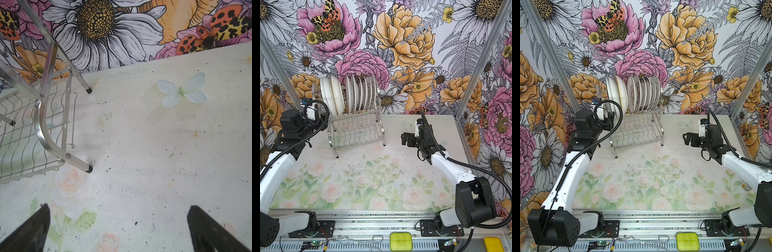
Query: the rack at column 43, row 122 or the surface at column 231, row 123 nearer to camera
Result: Measured from the camera, the closer of the rack at column 43, row 122 and the surface at column 231, row 123 is the rack at column 43, row 122.
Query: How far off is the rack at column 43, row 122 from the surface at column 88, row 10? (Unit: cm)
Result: The segment joining the surface at column 88, row 10 and the rack at column 43, row 122 has a length of 27.9 cm.
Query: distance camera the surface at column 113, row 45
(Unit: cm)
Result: Along the camera's viewing axis, the surface at column 113, row 45 is 40.0 cm out.
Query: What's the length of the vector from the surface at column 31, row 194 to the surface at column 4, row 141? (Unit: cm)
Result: The real-world distance between the surface at column 31, row 194 and the surface at column 4, row 141 is approximately 24.7 cm.
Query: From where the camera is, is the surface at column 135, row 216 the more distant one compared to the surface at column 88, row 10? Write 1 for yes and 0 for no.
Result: 0
